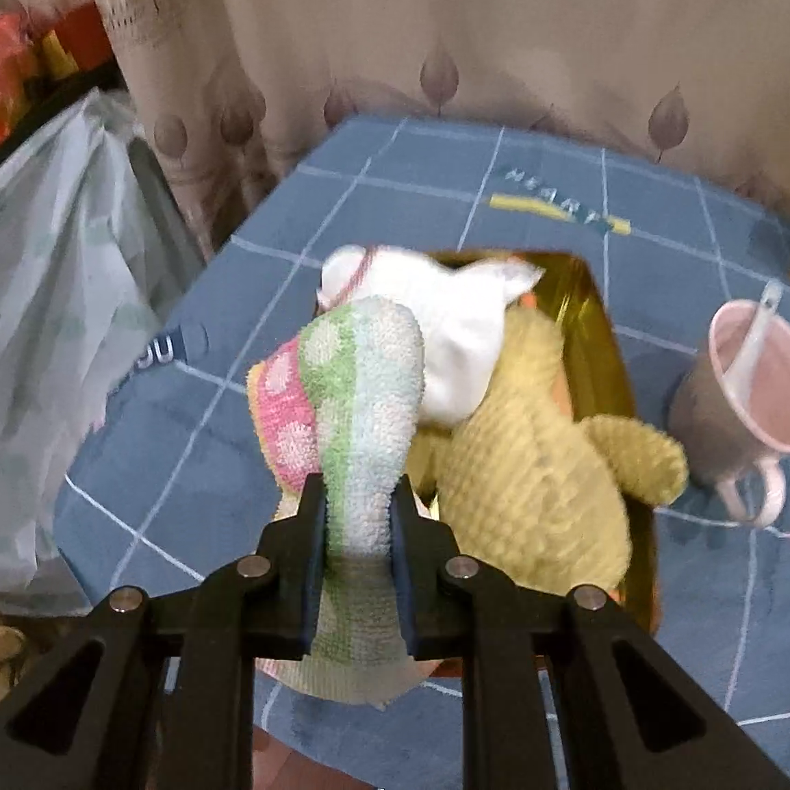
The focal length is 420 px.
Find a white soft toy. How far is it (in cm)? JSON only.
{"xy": [446, 325], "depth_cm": 18.1}
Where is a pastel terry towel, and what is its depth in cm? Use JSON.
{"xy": [357, 380], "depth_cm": 11.4}
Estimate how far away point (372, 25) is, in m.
0.37
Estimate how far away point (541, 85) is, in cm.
36.0
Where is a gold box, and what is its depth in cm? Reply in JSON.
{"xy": [603, 339], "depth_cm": 21.3}
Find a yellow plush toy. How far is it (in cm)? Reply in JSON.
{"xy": [534, 462], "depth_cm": 15.1}
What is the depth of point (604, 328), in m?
0.21
